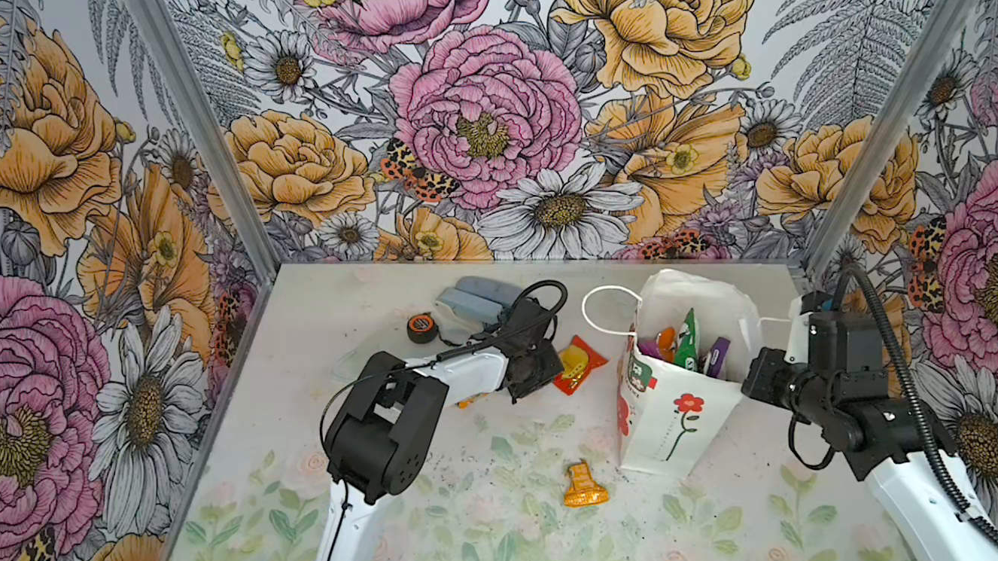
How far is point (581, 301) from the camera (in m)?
0.82
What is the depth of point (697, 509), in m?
0.90
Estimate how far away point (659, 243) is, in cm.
124.3
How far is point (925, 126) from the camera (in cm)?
94.9
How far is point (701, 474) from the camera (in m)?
0.93
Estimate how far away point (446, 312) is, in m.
1.12
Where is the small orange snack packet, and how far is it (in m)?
(582, 490), 0.900 m
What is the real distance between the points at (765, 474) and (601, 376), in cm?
31.4
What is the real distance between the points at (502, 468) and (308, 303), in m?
0.54
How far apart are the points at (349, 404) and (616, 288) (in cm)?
39.9
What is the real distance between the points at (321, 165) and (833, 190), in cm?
100.1
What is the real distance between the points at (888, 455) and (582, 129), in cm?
73.0
